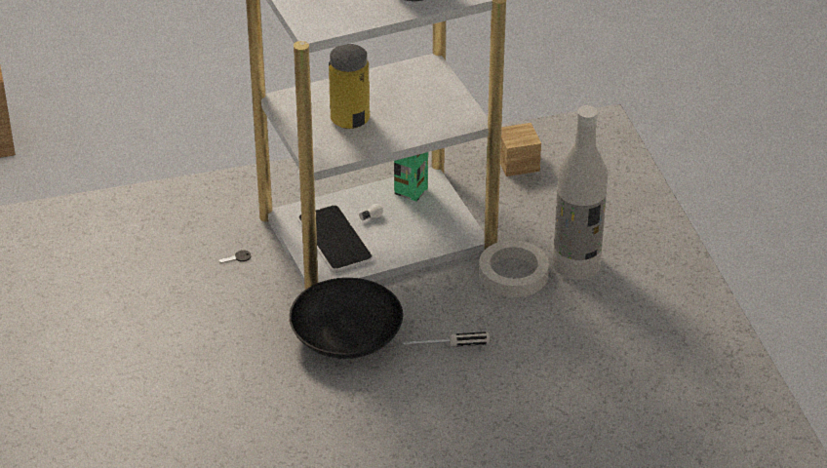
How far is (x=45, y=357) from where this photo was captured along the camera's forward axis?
9.835 feet

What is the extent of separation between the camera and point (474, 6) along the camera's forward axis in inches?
113.06

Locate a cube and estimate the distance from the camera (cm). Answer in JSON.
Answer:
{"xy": [520, 149], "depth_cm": 330.4}

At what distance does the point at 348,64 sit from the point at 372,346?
16.79 inches

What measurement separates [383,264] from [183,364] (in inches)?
14.35

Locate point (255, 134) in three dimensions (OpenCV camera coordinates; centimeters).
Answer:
(-24.8, -15.7, 313.0)

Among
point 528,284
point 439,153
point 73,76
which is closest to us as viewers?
point 528,284

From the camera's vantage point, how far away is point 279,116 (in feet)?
10.01

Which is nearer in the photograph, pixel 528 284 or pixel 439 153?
pixel 528 284

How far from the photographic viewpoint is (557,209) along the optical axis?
121.23 inches

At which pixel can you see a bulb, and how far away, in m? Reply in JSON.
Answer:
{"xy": [372, 213], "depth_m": 3.209}

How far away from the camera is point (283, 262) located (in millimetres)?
3165

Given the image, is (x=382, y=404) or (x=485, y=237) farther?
(x=485, y=237)

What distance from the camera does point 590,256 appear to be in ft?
10.20

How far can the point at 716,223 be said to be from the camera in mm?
4430

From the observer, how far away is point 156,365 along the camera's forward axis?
2.98m

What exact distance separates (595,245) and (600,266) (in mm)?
66

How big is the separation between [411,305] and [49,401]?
1.876 feet

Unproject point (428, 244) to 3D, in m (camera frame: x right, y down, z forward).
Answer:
(0.024, 0.016, 3.175)
